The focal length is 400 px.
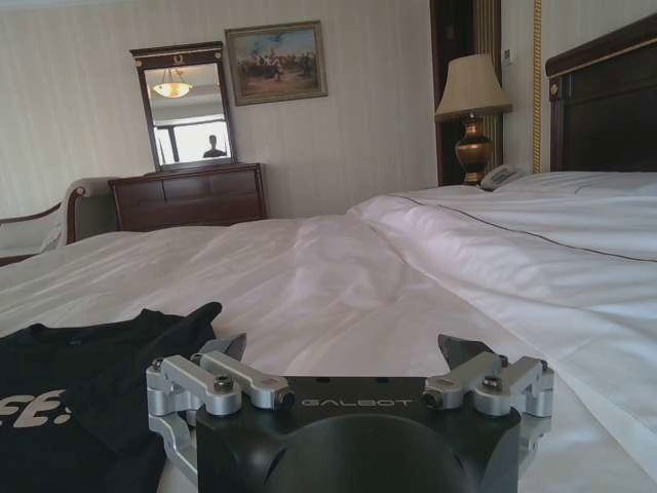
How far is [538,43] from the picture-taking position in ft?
6.574

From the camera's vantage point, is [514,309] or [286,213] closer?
[514,309]

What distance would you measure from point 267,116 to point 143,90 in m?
1.044

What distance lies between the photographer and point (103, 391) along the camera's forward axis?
0.426 metres

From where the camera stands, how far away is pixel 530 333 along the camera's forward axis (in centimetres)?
40.5

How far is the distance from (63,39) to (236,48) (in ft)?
4.608

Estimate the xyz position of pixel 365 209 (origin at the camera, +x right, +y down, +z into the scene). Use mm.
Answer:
(158, -151, 1495)

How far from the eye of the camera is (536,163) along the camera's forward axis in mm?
2143

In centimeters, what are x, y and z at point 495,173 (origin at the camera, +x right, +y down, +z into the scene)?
(91.8, -41.0, 213.6)

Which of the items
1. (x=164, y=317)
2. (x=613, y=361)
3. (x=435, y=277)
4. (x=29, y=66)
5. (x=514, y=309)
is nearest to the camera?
(x=613, y=361)

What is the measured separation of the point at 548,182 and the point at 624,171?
352mm

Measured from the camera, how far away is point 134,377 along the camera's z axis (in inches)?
17.40

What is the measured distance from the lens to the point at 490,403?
12.9cm

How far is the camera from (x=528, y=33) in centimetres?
208.5

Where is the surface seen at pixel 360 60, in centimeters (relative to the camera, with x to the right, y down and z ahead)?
(32.5, -164.1, 345.8)

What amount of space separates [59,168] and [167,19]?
158.4cm

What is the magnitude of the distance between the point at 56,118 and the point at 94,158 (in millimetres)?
433

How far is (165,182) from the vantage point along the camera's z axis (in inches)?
121.24

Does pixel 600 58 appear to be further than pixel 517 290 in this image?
Yes

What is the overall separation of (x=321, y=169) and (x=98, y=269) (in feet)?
9.163

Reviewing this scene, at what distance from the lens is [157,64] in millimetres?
3301

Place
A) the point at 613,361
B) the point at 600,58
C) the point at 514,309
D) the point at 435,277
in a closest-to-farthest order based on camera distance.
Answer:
the point at 613,361 → the point at 514,309 → the point at 435,277 → the point at 600,58

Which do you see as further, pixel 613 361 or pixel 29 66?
pixel 29 66
